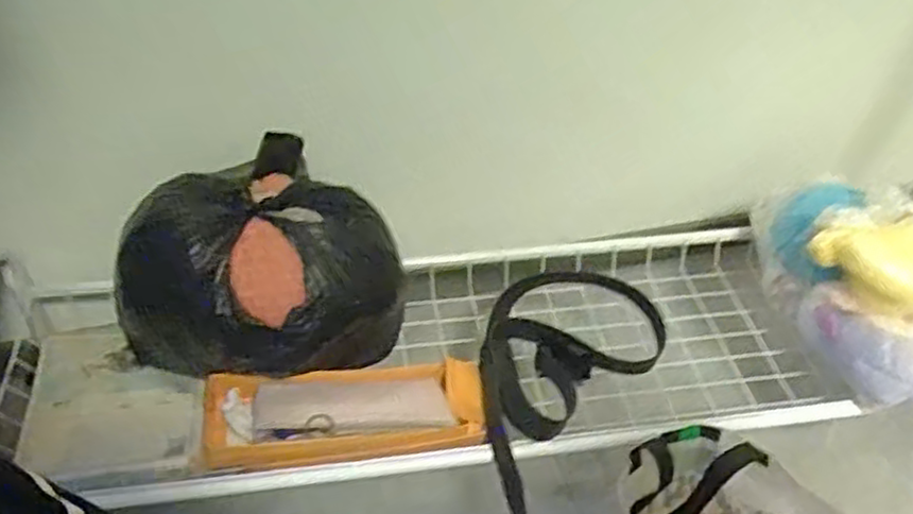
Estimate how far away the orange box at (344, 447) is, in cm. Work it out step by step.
Edge pixels: (201, 426), (483, 407)
Actual span ≈ 29.9 cm
Span in the image = √((483 - 201)² + (426 - 407)²) = 283 px
Focal length ≈ 760 px
Depth = focal length × actual span / span in the image = 760 × 29.9 / 283 = 80.3 cm
